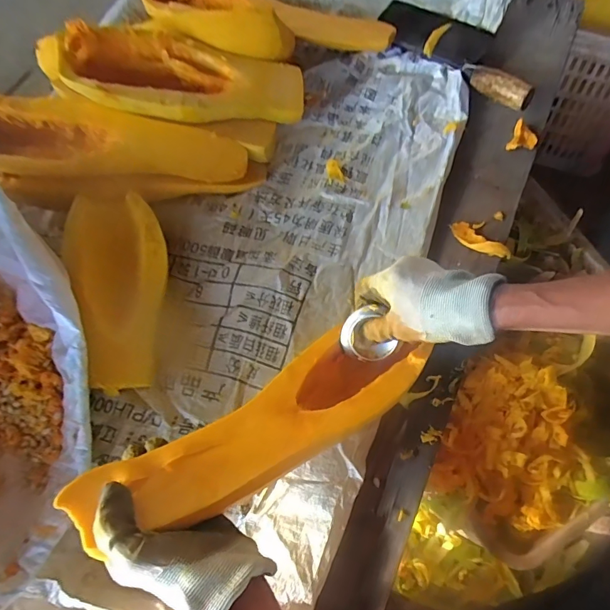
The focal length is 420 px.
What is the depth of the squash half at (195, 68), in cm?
49.8
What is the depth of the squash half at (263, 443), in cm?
37.3
